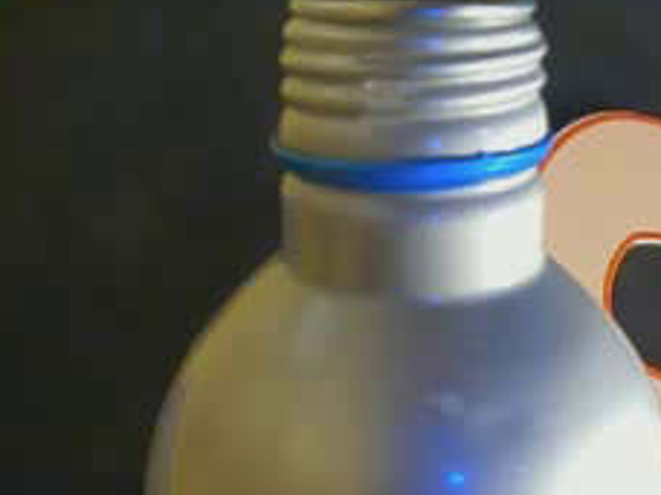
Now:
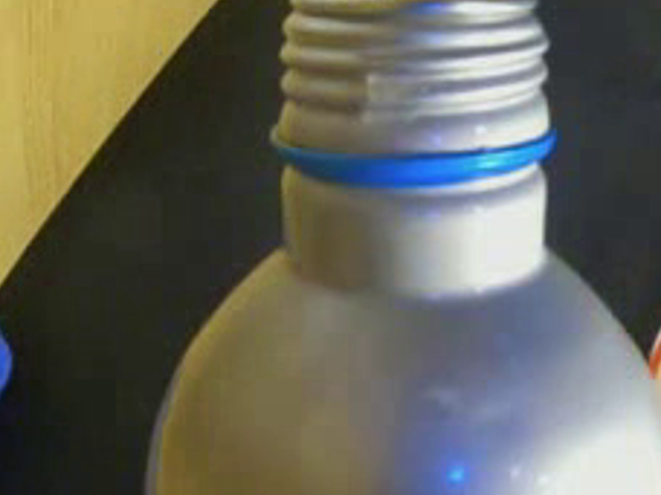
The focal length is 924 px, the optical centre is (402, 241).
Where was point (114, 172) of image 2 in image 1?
out of view
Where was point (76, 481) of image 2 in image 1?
out of view
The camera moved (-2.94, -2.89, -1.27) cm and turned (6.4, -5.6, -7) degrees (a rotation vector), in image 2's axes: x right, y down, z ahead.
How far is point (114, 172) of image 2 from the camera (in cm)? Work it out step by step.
Same point in image 1: out of view, so can't triangulate
Estimated depth ~ 45.7 cm
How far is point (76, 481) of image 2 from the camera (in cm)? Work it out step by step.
Same point in image 1: out of view, so can't triangulate
Estimated depth ~ 38.3 cm
